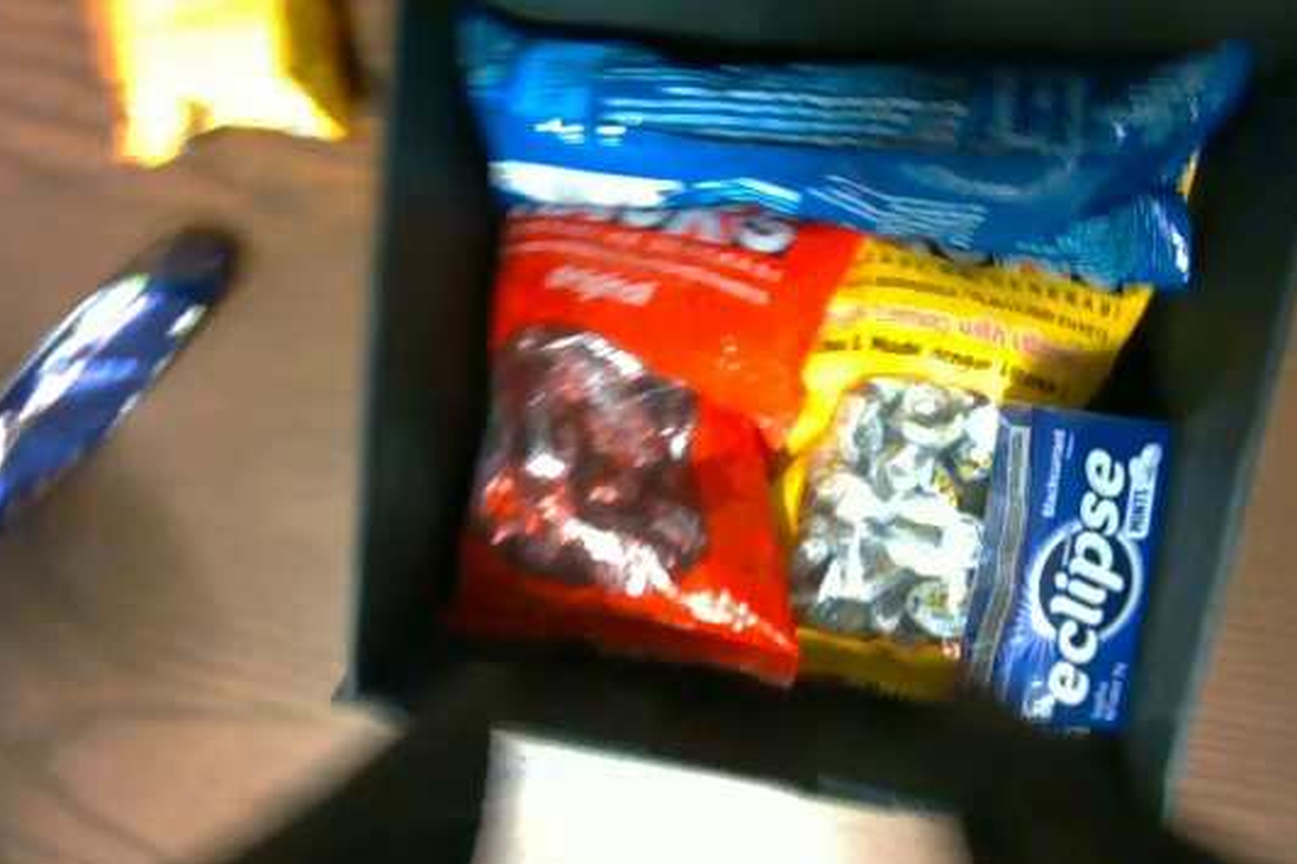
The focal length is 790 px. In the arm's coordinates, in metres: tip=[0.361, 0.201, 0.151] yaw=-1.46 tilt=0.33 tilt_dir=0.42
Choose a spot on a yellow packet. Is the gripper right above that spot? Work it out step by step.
Yellow packet: pixel (215, 62)
Where the gripper would land: (762, 510)
Gap right in the image ≈ -0.156 m
Gap up in the image ≈ 0.123 m
Image right, in the arm's axes = (cos(yaw), sin(yaw)) = (cos(-1.46), sin(-1.46)) = (0.111, -0.994)
Image up, in the arm's axes = (-sin(yaw), cos(yaw)) = (0.994, 0.111)
Move = gap right · image right + gap up · image up = -0.156 · (0.111, -0.994) + 0.123 · (0.994, 0.111) = (0.105, 0.169) m
New position = tip + move = (0.361, 0.201) + (0.105, 0.169) = (0.466, 0.370) m
Distance to move = √(0.105² + 0.169²) = 0.199 m
Lined up (within 0.02 m)? 0.199 ≥ 0.02, so no
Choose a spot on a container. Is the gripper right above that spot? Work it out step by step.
Container: pixel (821, 738)
Where the gripper would land: (762, 510)
Gap right in the image ≈ 0.017 m
Gap up in the image ≈ -0.055 m
Image right, in the arm's axes = (cos(yaw), sin(yaw)) = (cos(-1.46), sin(-1.46)) = (0.111, -0.994)
Image up, in the arm's axes = (-sin(yaw), cos(yaw)) = (0.994, 0.111)
Move = gap right · image right + gap up · image up = 0.017 · (0.111, -0.994) + (-0.055) · (0.994, 0.111) = (-0.053, -0.023) m
New position = tip + move = (0.361, 0.201) + (-0.053, -0.023) = (0.308, 0.178) m
Distance to move = √((-0.053)² + (-0.023)²) = 0.058 m
Lined up (within 0.02 m)? 0.058 ≥ 0.02, so no
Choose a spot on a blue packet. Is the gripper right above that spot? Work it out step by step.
Blue packet: pixel (105, 351)
Where the gripper would land: (762, 510)
Gap right in the image ≈ -0.205 m
Gap up in the image ≈ 0.041 m
Image right, in the arm's axes = (cos(yaw), sin(yaw)) = (cos(-1.46), sin(-1.46)) = (0.111, -0.994)
Image up, in the arm's axes = (-sin(yaw), cos(yaw)) = (0.994, 0.111)
Move = gap right · image right + gap up · image up = -0.205 · (0.111, -0.994) + 0.041 · (0.994, 0.111) = (0.018, 0.208) m
New position = tip + move = (0.361, 0.201) + (0.018, 0.208) = (0.379, 0.409) m
Distance to move = √(0.018² + 0.208²) = 0.209 m
Lined up (within 0.02 m)? 0.209 ≥ 0.02, so no
